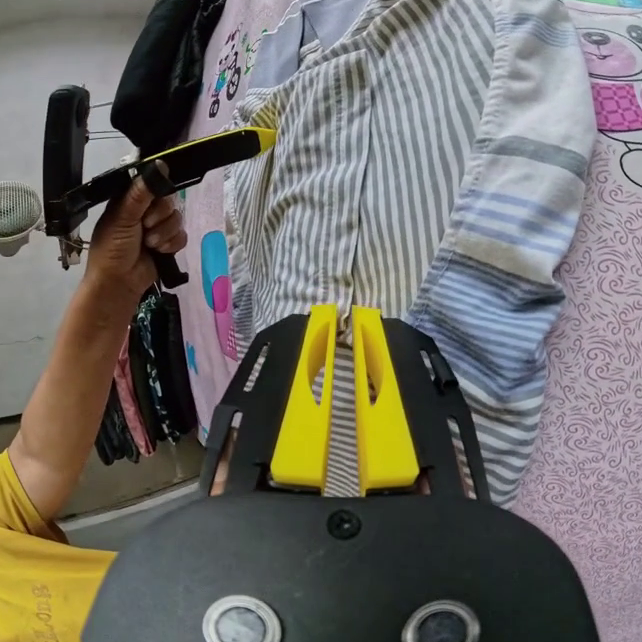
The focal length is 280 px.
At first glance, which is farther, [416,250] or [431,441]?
[416,250]

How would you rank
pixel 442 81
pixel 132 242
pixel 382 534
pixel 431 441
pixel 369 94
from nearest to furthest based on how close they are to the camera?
pixel 382 534, pixel 431 441, pixel 442 81, pixel 369 94, pixel 132 242

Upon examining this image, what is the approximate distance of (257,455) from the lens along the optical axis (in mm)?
64

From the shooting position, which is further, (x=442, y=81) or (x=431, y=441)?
(x=442, y=81)

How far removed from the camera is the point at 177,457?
5.896ft

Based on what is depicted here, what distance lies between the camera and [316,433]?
0.227 feet

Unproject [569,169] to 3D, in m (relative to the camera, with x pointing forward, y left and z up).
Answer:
(0.070, -0.093, 0.056)

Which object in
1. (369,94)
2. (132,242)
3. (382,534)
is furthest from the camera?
(132,242)

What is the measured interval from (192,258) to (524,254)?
21.91 inches

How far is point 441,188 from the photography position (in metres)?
0.119

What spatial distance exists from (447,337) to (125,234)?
23.5 centimetres

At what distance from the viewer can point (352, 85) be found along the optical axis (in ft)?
0.471

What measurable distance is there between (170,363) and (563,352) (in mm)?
770

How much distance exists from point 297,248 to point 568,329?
0.175 metres

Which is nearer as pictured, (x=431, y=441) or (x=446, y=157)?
(x=431, y=441)

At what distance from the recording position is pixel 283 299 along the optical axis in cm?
22.0

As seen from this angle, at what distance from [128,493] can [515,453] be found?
259.3cm

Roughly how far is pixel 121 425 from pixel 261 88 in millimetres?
781

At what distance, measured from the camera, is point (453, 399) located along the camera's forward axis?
0.076m

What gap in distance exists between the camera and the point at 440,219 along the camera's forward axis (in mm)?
122

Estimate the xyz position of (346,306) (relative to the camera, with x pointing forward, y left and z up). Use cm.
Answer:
(18.2, -1.7, 0.9)

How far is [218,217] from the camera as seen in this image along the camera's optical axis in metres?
0.387

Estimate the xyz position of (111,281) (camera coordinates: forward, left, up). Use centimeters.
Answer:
(20.1, 17.9, 3.1)
